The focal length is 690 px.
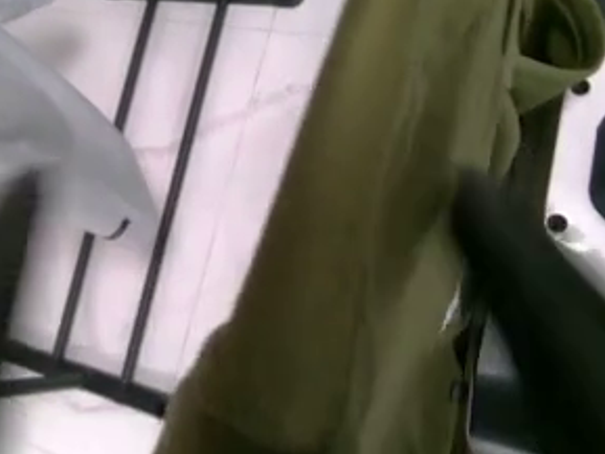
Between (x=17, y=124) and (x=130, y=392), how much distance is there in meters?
0.580

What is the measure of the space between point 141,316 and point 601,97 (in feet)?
3.071

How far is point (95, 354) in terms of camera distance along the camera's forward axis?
3.739 ft

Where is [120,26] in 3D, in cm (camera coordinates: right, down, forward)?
(-34.1, -37.8, 123.0)

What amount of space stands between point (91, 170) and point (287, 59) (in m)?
0.482

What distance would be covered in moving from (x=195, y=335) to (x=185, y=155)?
0.307 m

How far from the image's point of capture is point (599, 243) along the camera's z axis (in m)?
0.299

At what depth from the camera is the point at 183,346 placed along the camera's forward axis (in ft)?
3.626

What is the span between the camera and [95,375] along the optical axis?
1117 mm

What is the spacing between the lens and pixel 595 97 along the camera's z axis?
310mm

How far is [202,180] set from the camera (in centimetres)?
114.5

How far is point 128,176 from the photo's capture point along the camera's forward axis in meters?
0.891

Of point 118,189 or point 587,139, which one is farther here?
point 118,189

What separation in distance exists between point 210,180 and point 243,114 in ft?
0.417

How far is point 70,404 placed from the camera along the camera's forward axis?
113.6cm

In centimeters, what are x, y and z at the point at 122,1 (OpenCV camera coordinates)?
(-33.9, -42.9, 123.8)

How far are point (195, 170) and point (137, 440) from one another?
1.505ft

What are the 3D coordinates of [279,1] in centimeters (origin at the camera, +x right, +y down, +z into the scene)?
(-4.1, -38.4, 115.1)

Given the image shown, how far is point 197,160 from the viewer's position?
1.153 m
